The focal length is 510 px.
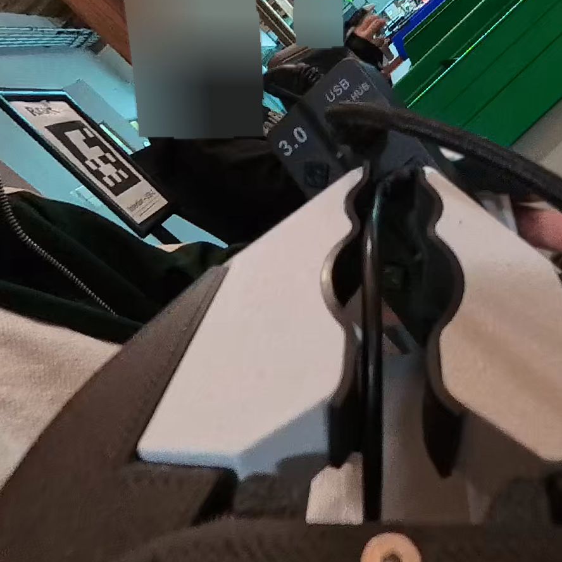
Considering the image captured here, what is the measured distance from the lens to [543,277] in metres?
0.08

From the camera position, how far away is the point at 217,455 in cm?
7.1

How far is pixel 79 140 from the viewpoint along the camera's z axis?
0.97m

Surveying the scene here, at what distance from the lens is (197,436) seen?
73 millimetres

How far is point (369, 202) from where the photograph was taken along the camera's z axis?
0.406 ft

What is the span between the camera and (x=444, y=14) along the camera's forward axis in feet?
2.63
